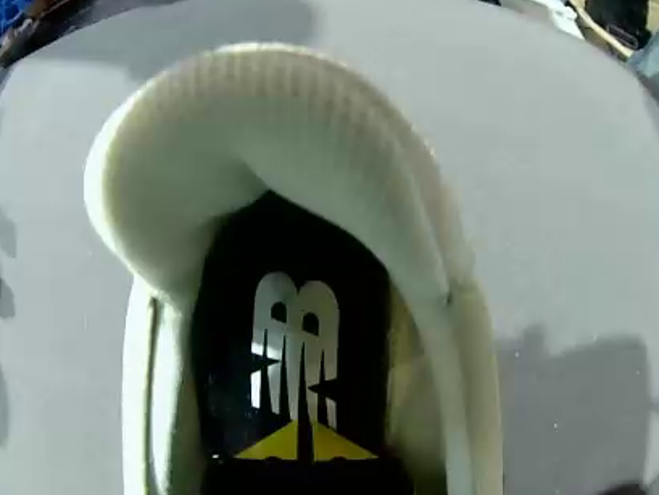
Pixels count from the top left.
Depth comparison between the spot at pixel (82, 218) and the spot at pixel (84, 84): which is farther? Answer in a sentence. The spot at pixel (84, 84) lies farther out.
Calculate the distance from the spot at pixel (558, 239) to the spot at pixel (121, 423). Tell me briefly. 239 millimeters or so.
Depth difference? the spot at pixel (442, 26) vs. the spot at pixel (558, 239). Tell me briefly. Around 51 millimeters, I think.
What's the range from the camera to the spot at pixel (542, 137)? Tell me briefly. Approximately 164 millimeters.
